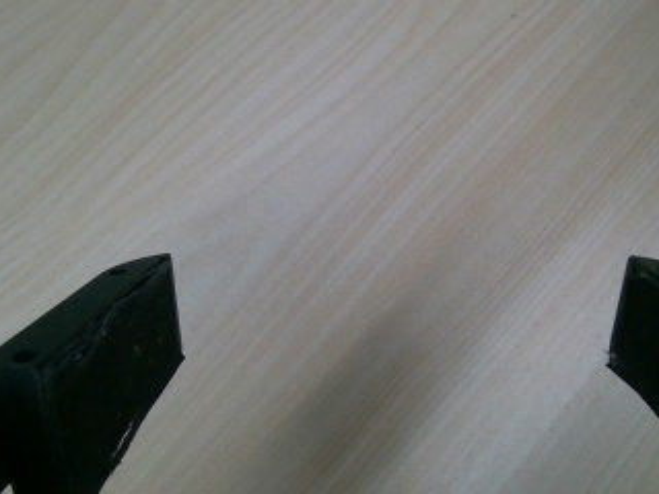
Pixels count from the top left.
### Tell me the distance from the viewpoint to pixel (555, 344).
16.5 cm

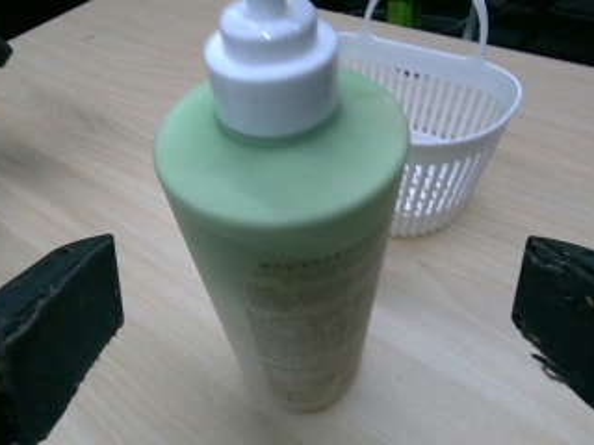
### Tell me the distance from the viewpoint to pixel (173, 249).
31.9 cm

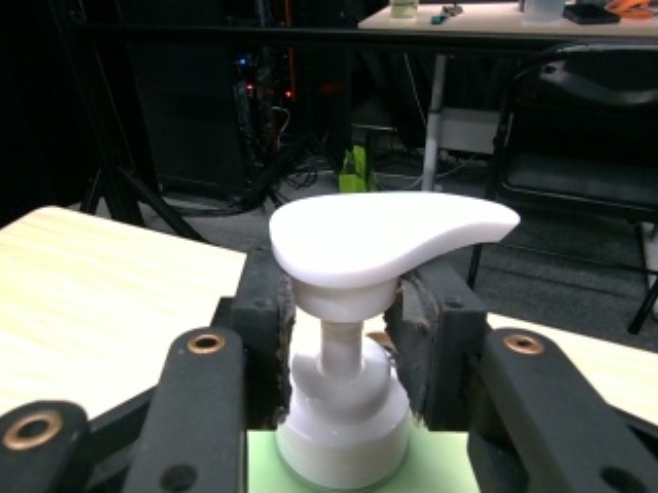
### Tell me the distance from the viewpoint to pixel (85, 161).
161.0 cm

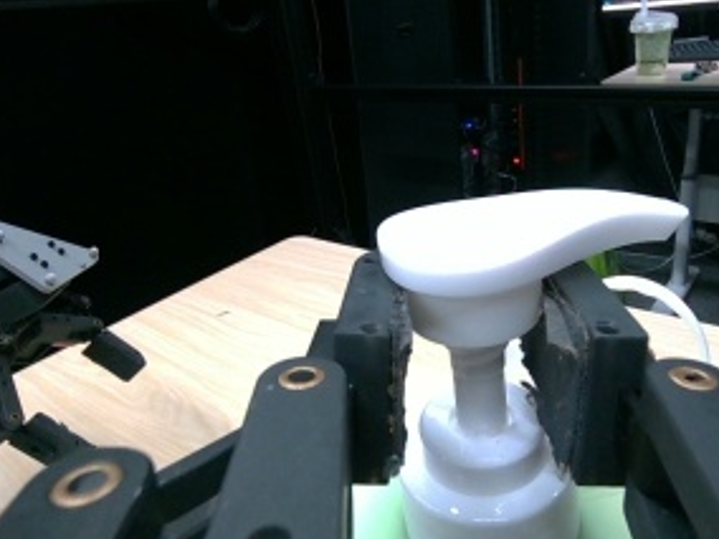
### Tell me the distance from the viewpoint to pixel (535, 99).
117.1 cm

